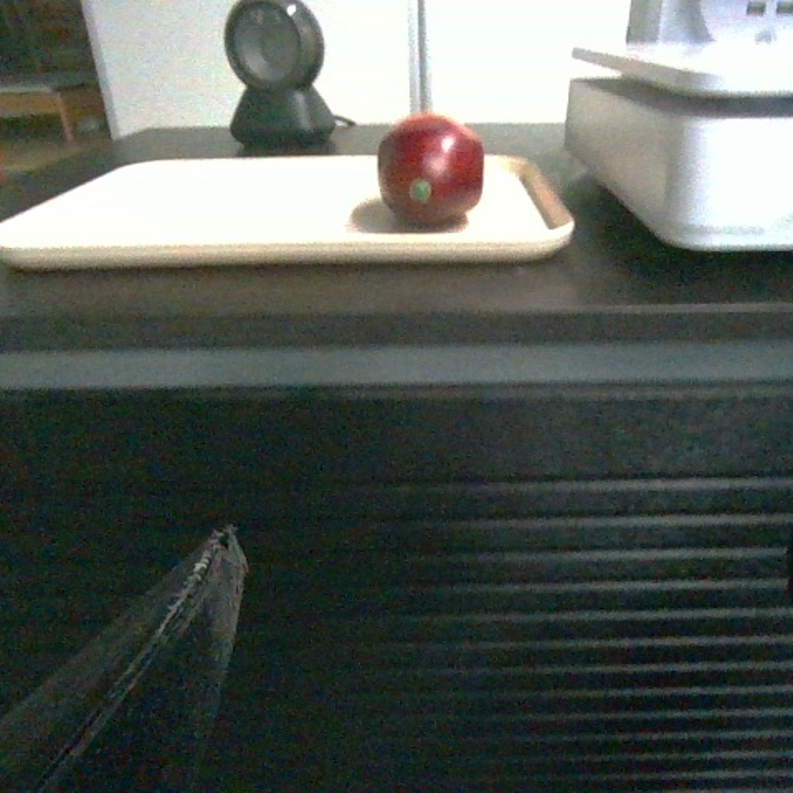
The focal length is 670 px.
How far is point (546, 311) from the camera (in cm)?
28.0
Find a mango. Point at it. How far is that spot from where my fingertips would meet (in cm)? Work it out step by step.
Where the fingertips would meet: at (511, 562), depth ≈ 10.0 cm
Mango: at (432, 170), depth ≈ 35.1 cm
Forward = object depth - fingertip depth = 35.1 - 10.0 = 25.1 cm
Right of the fingertips ≈ -2.0 cm
Down from the fingertips ≈ -14.9 cm
Distance = √(forward² + right² + down²) = √(25.1² + (-2.0)² + (-14.9)²) = 29.3 cm
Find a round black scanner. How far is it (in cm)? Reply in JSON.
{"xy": [280, 75], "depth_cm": 63.8}
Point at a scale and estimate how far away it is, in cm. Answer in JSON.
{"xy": [767, 157], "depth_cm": 27.7}
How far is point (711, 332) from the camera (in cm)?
28.2
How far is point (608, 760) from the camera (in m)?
0.42
